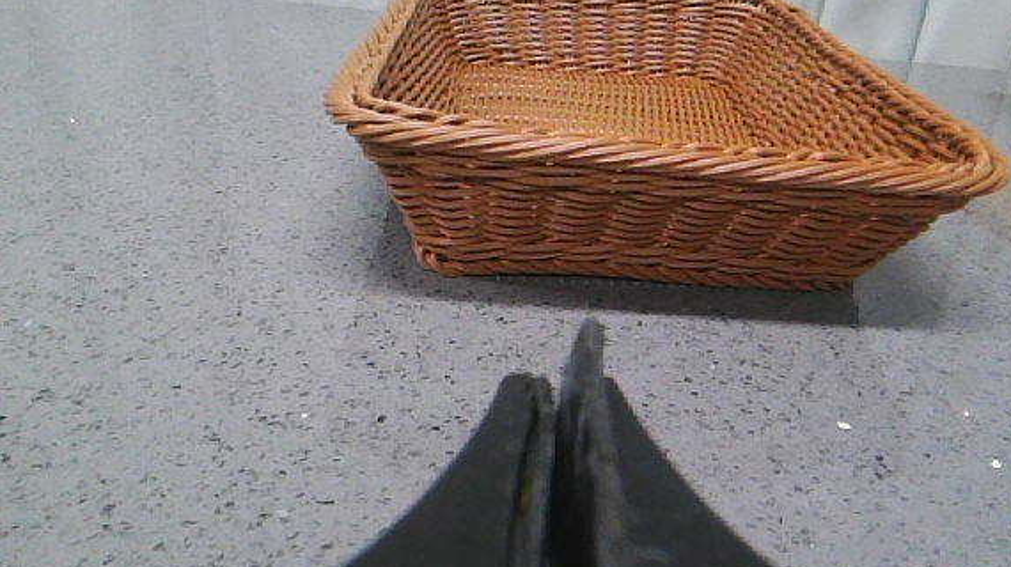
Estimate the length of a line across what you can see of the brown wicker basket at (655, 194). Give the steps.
Physical size ≈ 23.7 cm
Edge pixels: (330, 116), (991, 143)
Size in pixels = √((991 − 330)² + (143 − 116)²) = 662 px
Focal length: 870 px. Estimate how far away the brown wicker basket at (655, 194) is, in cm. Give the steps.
Distance = focal length × physical size / size in pixels = 870 × 23.7 / 662 = 31.1 cm
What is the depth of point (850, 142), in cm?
40.1
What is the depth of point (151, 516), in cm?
20.5
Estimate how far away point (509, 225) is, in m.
0.305
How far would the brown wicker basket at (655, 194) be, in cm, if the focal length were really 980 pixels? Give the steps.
Distance = focal length × physical size / size in pixels = 980 × 23.7 / 662 = 35.1 cm
